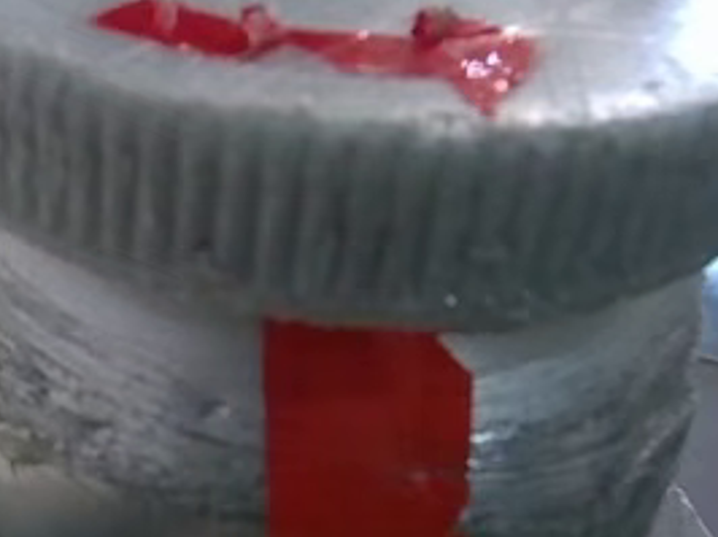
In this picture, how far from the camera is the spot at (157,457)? That's 2.1 inches.
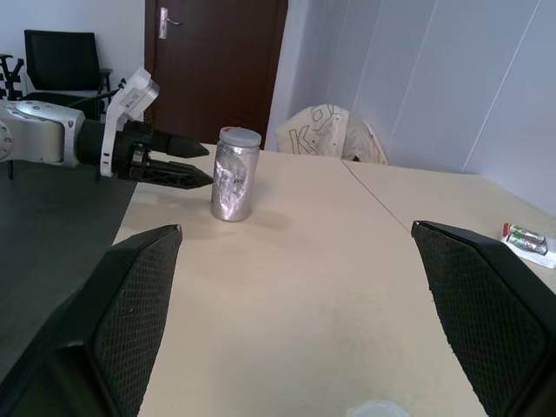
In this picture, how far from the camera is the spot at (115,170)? That's 14.1 inches.
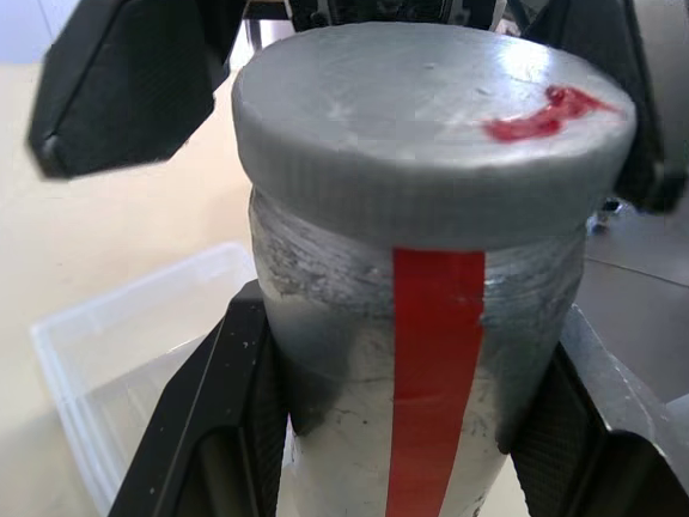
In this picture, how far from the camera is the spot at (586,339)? That's 2.6 inches.
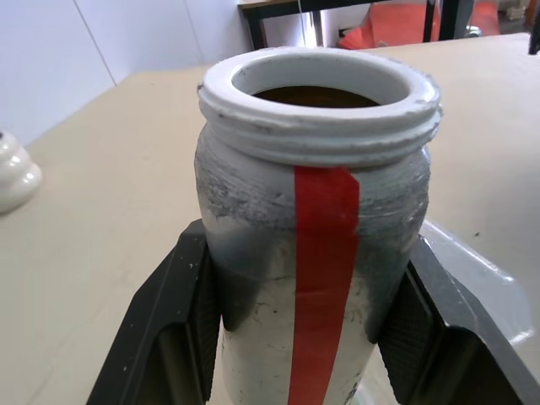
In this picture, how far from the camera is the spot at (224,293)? That's 2.8 inches.
